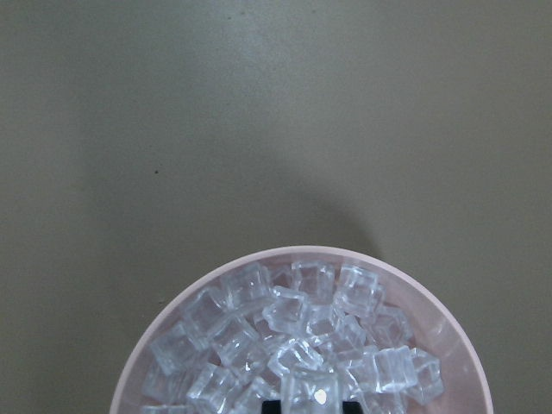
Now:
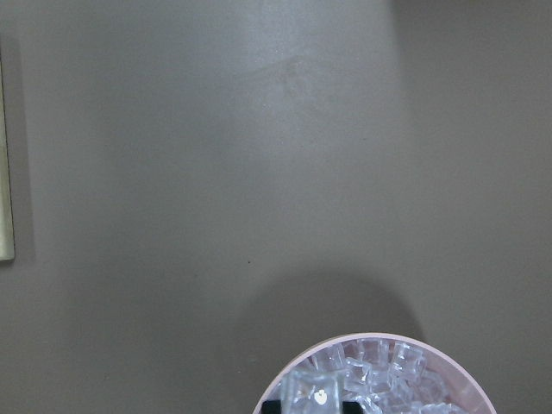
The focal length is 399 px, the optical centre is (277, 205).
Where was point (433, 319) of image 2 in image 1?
[397, 246]
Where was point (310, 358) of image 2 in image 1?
[219, 282]
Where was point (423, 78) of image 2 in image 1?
out of view
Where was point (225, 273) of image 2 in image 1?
[124, 187]
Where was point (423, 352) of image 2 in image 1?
[379, 277]
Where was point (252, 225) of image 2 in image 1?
[161, 123]
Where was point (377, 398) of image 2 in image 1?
[318, 341]
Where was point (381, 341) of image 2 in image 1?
[324, 266]
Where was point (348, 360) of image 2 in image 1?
[277, 291]
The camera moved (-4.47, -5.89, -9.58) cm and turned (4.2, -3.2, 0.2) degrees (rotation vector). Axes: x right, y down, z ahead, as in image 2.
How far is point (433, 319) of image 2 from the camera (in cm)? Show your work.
In image 1: (397, 246)
Lens distortion: small
With the camera's turn undone = (397, 246) rotated by (-4.2, 3.2, -0.2) degrees = (423, 276)
Shift in y = 276 − 319 = -43 px
Pixels from centre = 276 − 205 = 71 px
Depth = (focal length × move down − pixels from centre × move ahead) ÷ shift = (399 × (-5.89) − 71 × (-9.58)) ÷ (-43) = (-2350.11 − (-680.18)) ÷ (-43) = -1669.93 ÷ (-43) = 38.8 cm
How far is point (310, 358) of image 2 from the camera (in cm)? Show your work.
In image 1: (219, 282)
Lens distortion: small
With the camera's turn undone = (219, 282) rotated by (-4.2, 3.2, -0.2) degrees = (241, 312)
Shift in x = 241 − 310 = -69 px
Pixels from centre = 241 − 277 = -36 px
Depth = (focal length × move right − pixels from centre × move ahead) ÷ shift = (399 × (-4.47) − (-36) × (-9.58)) ÷ (-69) = (-1783.53 − 344.88) ÷ (-69) = -2128.41 ÷ (-69) = 30.8 cm
